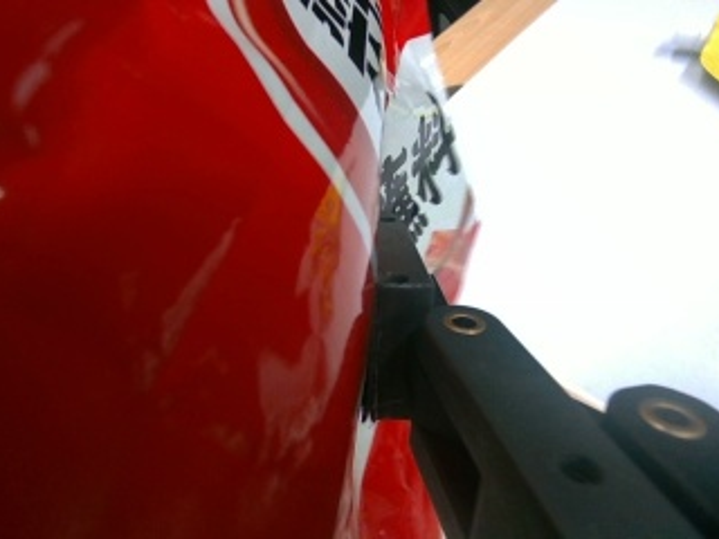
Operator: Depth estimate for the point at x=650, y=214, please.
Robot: 12.3 inches.
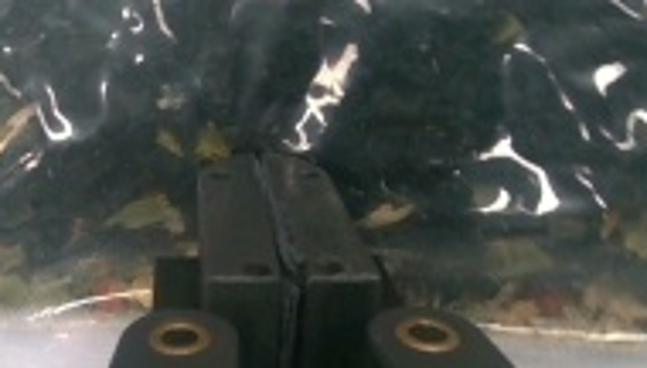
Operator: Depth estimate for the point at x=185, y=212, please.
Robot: 3.9 inches.
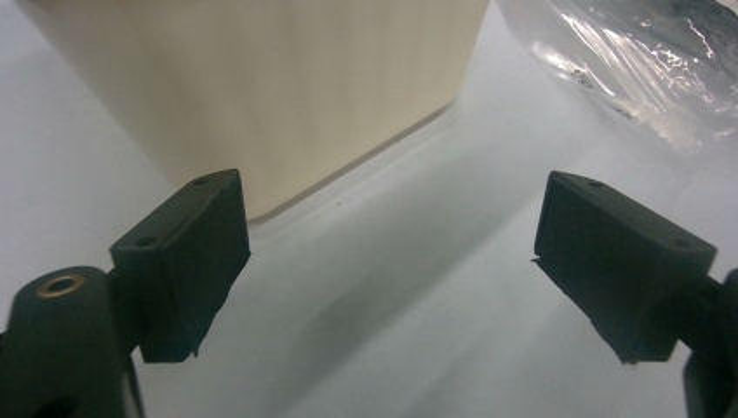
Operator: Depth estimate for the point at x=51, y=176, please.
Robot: 6.3 inches.
